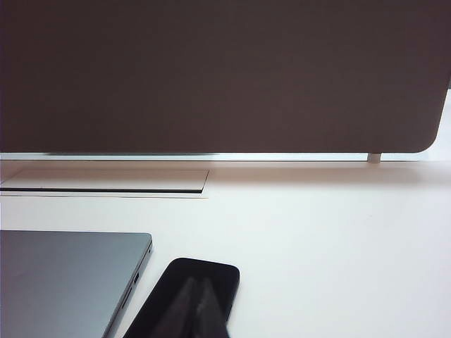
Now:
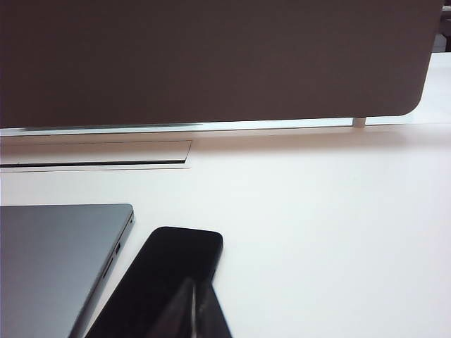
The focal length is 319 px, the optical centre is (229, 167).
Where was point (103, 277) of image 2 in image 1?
[122, 307]
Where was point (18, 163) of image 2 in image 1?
[42, 187]
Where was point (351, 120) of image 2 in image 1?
[366, 155]
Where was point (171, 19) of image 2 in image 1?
[195, 57]
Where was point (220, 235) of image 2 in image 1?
[237, 269]
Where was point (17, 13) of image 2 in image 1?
[51, 47]
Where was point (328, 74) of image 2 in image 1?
[344, 111]
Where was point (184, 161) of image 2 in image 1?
[201, 191]
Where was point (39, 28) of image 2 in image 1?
[71, 61]
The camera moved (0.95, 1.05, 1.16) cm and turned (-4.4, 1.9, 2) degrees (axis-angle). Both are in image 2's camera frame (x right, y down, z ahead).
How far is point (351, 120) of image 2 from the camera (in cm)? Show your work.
Match in image 1: (366, 155)
Lens distortion: small
Without the rotation = (366, 155) rotated by (4.4, -1.9, -2) degrees = (354, 126)
Shift in y = 126 - 120 = 6 px, too small to triangulate
Depth by eye: about 65.5 cm
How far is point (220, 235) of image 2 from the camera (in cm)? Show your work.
Match in image 1: (237, 269)
Lens distortion: small
Without the rotation = (237, 269) rotated by (4.4, -1.9, -2) degrees = (229, 242)
Shift in x = 229 - 220 = 9 px, too small to triangulate
Depth by eye: about 34.3 cm
